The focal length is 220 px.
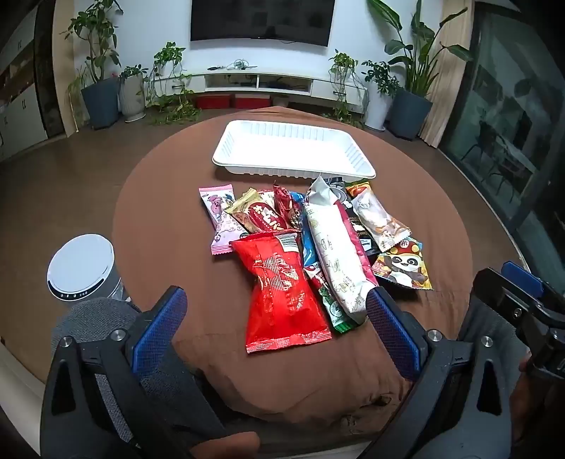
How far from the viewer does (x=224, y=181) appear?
1.148ft

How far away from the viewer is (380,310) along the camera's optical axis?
89 mm

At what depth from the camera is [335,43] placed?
1449 mm

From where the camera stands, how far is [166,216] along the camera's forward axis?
29.4 centimetres

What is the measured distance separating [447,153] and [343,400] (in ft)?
9.533

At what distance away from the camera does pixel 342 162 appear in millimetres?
419

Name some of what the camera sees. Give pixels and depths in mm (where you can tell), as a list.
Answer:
- white round-lidded bin (81, 268)
- TV cabinet (261, 81): 1645 mm
- panda packet (404, 267): 212 mm
- round brown-clothed table (441, 218): 368 mm
- red bag (283, 286): 195 mm
- empty white tray (293, 148): 438 mm

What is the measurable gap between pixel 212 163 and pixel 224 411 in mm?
386

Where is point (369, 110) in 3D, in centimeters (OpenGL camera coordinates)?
(89.6, 112.3, -178.3)

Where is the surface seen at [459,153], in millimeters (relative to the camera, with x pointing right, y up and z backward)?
(2188, 874, -1841)

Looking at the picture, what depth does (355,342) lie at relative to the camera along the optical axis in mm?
195

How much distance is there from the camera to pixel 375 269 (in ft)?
0.689

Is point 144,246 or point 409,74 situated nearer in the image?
point 144,246

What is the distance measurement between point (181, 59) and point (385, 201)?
2091 millimetres

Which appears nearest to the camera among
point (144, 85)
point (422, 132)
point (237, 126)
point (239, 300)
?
point (239, 300)

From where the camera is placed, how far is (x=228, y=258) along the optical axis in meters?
0.255

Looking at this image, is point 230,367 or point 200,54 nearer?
point 230,367

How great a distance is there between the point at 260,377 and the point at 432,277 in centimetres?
28.0
